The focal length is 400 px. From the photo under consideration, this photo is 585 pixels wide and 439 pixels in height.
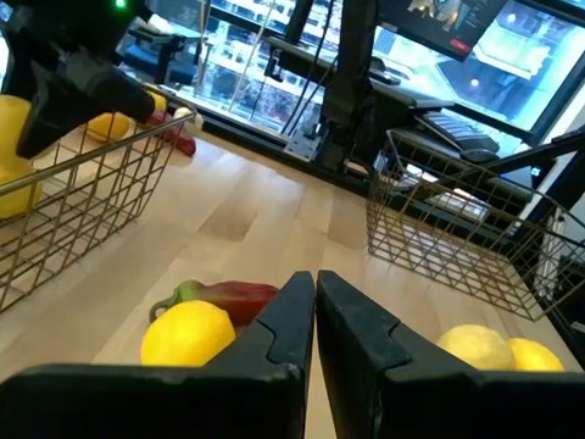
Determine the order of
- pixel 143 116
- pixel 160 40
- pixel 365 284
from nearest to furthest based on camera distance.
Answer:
pixel 143 116 < pixel 365 284 < pixel 160 40

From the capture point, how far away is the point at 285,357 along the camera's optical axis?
6.2cm

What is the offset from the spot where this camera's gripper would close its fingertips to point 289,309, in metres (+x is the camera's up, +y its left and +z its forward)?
(0.002, 0.004, -0.028)

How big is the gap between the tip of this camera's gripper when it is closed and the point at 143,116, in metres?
0.212

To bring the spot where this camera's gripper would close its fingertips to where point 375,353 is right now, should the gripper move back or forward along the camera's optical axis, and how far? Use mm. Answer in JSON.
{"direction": "back", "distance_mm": 46}

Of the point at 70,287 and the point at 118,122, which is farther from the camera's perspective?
the point at 118,122

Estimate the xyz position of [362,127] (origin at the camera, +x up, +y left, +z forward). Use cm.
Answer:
(15.3, -11.5, 66.7)

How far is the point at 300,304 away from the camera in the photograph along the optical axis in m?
0.084

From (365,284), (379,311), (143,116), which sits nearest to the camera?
(379,311)

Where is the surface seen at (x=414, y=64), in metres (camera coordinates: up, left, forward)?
(1.140, -0.895, 2.961)

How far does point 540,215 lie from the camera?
65.1 centimetres

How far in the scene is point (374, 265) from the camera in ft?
1.650

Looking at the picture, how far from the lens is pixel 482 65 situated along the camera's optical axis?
9.719 ft

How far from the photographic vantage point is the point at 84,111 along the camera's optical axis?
11.43 inches

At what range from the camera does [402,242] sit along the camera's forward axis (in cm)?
58.7

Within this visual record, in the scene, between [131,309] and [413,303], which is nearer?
[131,309]

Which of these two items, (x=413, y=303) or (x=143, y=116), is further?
(x=413, y=303)

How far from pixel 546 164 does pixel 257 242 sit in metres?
0.562

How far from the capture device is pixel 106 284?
30.5 centimetres

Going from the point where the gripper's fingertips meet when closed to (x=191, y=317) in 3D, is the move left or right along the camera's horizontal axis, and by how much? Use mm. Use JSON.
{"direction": "left", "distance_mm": 67}

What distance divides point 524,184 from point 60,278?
2.456 ft

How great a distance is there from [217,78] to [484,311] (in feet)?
10.031

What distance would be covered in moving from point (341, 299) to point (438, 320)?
0.402m

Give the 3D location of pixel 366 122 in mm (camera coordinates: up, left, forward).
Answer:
(160, -121, 662)

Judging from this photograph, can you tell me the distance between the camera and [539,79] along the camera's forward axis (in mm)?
2876

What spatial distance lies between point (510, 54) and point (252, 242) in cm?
314.8

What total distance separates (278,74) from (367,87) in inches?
23.62
